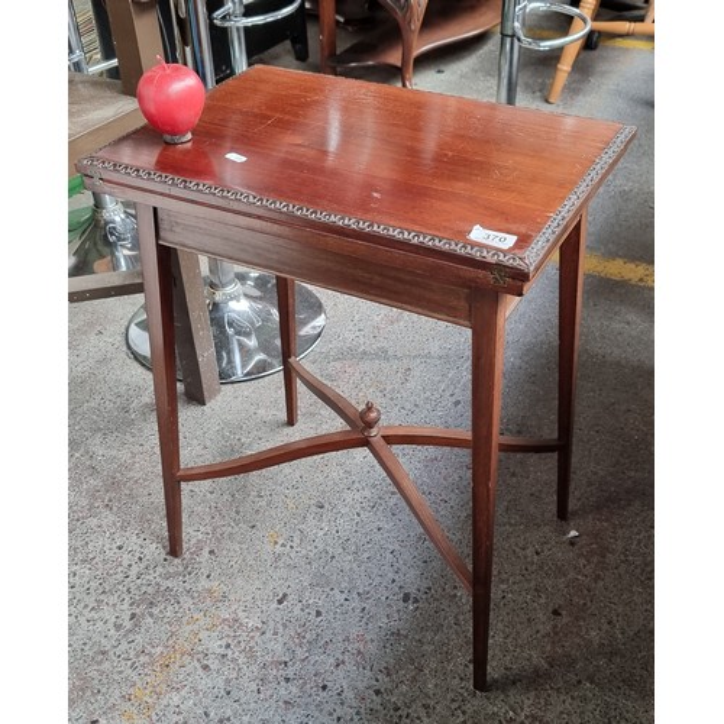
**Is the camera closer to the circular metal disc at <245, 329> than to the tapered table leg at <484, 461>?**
No

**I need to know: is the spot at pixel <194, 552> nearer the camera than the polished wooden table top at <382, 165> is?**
No

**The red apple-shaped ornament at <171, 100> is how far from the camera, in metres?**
1.70m, roughly.

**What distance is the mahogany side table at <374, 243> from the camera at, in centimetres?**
156cm from the camera.

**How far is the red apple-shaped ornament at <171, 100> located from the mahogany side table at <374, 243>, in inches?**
Looks like 14in.

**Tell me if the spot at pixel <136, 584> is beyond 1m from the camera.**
Yes

